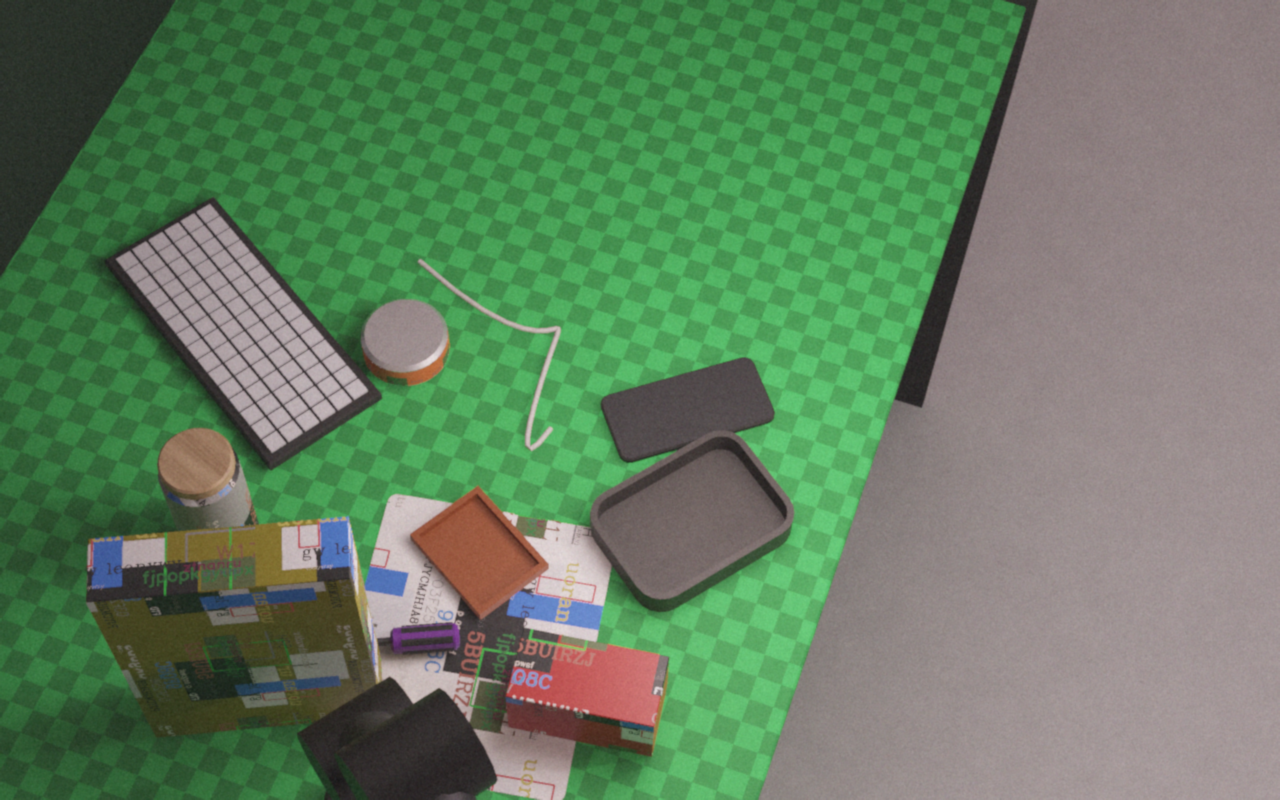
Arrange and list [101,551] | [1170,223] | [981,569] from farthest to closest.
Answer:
[1170,223], [981,569], [101,551]

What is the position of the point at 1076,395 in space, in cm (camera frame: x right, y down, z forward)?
(65.8, -0.7, 298.8)

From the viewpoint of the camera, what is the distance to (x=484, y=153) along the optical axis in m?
2.095

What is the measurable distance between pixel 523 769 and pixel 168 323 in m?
0.581

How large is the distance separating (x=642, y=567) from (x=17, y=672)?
0.574 meters

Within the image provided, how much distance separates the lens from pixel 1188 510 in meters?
2.892

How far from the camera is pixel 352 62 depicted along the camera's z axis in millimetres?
2155

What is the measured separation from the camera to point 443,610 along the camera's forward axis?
1825 mm

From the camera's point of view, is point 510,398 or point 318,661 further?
point 510,398

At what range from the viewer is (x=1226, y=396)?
9.819ft

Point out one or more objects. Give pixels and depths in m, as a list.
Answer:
- phone [686,409]: 1.931 m
- can [405,342]: 1.932 m

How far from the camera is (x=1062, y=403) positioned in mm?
2980

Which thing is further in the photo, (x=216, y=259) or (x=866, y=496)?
(x=866, y=496)

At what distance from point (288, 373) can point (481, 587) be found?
29.6 centimetres

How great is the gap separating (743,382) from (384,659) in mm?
444

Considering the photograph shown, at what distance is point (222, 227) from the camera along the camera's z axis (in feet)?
6.624

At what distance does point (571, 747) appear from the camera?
176.0cm

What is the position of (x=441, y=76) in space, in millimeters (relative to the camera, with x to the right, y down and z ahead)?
(-215, -350, 2147)
